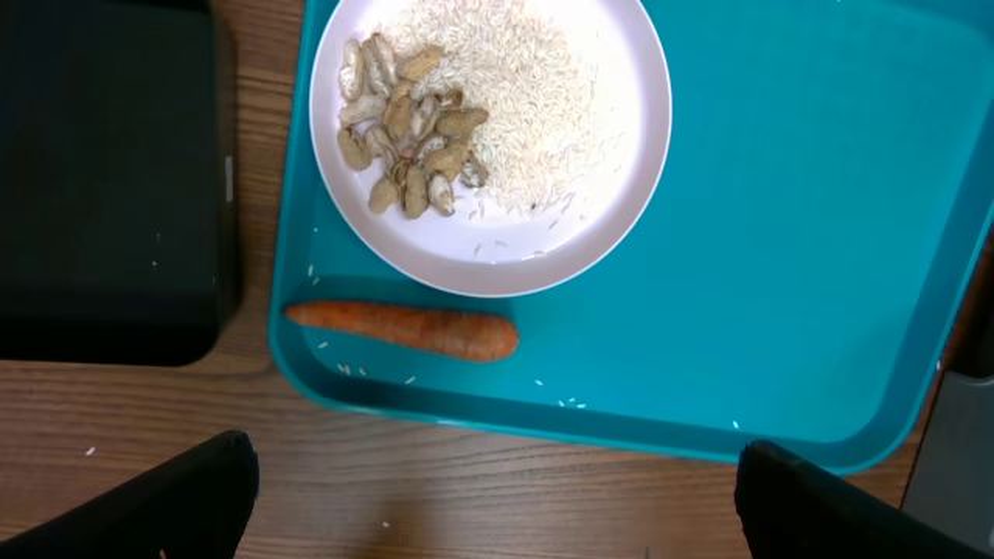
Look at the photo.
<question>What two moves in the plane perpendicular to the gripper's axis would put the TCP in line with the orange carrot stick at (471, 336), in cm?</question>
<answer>1.5 left, 7.4 down</answer>
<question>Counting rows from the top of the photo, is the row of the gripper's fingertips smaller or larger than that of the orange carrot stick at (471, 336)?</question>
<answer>larger</answer>
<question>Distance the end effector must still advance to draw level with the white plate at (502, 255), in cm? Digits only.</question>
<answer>19.7</answer>
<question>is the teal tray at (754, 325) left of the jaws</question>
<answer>no</answer>
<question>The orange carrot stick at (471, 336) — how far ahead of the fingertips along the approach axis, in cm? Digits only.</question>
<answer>16.1</answer>
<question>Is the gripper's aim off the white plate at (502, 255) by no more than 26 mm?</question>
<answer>no</answer>
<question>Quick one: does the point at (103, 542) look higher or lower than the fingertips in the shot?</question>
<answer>lower</answer>
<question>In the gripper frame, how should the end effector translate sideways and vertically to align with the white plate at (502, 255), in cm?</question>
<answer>0.2 right, 4.2 down</answer>
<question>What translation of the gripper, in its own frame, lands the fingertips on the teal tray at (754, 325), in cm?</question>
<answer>16.3 right, 9.4 down, 20.5 forward</answer>
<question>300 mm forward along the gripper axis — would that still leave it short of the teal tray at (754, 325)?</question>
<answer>no</answer>
